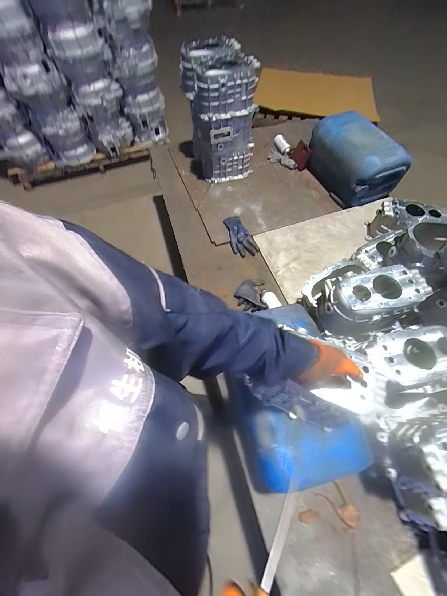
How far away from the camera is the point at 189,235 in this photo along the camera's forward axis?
140.9cm

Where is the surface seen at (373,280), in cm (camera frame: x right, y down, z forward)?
(44.0, -5.1, 70.6)

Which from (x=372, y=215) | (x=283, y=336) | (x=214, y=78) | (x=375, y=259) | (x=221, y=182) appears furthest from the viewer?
(x=221, y=182)

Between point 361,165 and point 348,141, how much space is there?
0.500 ft

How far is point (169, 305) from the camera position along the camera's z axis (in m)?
0.264

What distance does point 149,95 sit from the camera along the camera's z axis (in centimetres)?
198.1

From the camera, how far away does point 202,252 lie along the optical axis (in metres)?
1.237

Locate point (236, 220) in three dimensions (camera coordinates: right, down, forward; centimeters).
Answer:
(6.4, -39.4, 122.6)

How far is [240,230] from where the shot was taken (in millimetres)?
1182

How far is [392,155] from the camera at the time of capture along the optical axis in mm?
1045

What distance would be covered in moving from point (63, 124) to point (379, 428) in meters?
3.022

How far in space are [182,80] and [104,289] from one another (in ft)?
5.438

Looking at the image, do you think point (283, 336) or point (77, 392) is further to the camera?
point (283, 336)

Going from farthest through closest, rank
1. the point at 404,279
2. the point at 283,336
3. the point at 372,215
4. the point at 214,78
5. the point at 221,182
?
the point at 221,182
the point at 372,215
the point at 214,78
the point at 404,279
the point at 283,336

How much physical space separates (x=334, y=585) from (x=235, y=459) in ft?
1.565

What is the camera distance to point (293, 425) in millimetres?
592

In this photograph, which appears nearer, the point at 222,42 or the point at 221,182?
the point at 222,42

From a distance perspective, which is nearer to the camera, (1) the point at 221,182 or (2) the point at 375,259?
(2) the point at 375,259

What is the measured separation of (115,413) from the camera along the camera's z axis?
6.31 inches

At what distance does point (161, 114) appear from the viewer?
6.868 ft

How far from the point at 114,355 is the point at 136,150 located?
8.823 ft

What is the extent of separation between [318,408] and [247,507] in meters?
0.691

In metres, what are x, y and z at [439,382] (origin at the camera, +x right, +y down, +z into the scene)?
(0.532, 0.207, 0.593)
